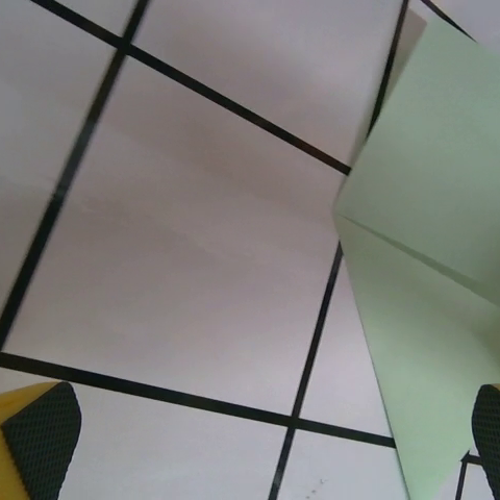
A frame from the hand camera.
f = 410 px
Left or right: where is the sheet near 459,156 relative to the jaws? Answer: Right
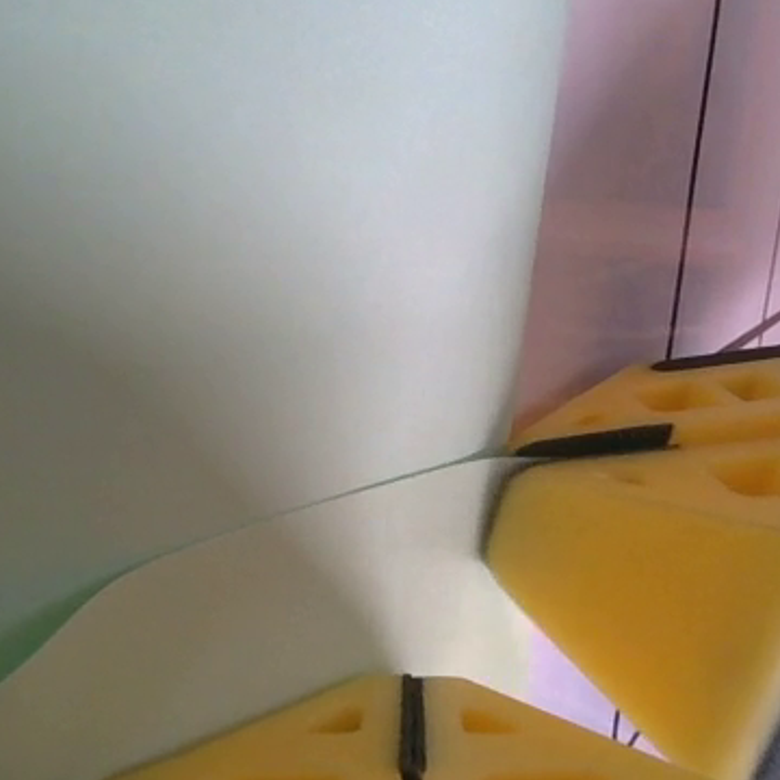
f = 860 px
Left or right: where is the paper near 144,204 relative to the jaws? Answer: Left
